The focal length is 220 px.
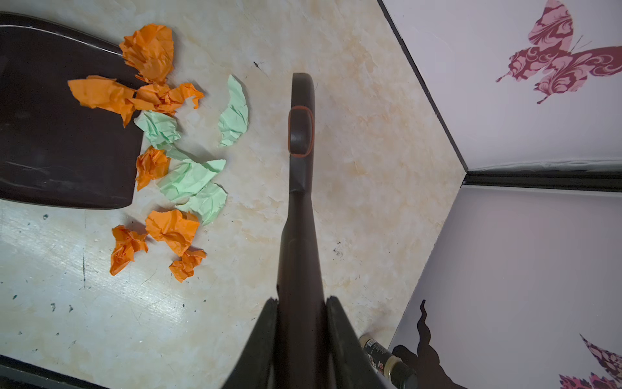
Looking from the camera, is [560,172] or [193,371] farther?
[560,172]

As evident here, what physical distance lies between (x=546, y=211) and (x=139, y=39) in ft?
2.722

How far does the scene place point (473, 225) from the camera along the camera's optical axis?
59.7 centimetres

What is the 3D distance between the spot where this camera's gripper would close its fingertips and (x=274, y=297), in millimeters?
287

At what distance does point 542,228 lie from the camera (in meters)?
0.496

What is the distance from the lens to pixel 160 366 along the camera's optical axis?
0.279m

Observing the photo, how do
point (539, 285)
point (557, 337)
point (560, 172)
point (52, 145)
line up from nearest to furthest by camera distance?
1. point (52, 145)
2. point (557, 337)
3. point (539, 285)
4. point (560, 172)

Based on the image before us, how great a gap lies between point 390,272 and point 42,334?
53.4 cm

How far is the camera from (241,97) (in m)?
0.313

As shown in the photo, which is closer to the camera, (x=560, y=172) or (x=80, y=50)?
(x=80, y=50)

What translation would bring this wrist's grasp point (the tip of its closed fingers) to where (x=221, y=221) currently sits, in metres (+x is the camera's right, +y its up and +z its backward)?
(-0.112, 0.002, -0.214)

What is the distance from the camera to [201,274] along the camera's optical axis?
29.8cm

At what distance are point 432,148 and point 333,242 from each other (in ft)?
1.160

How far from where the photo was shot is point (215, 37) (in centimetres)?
29.4

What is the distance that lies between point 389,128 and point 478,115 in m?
0.269

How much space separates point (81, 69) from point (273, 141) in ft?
0.739

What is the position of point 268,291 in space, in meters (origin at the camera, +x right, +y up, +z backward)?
(-0.054, -0.158, -0.346)

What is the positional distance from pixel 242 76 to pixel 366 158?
0.873ft

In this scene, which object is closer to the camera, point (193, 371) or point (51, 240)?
point (51, 240)

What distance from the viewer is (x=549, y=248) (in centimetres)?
46.7

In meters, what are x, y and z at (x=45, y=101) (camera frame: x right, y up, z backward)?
(-0.259, 0.078, -0.219)

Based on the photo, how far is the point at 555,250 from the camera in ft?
1.507

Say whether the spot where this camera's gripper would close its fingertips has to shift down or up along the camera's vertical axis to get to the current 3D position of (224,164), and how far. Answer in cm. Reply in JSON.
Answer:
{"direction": "up", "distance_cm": 7.7}

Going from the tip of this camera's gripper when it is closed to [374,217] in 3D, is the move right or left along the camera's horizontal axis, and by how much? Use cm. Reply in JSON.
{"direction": "right", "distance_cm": 15.1}

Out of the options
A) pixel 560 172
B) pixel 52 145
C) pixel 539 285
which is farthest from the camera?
pixel 560 172

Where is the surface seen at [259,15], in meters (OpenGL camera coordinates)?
(-0.062, 0.234, -0.321)

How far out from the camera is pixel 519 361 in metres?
0.402
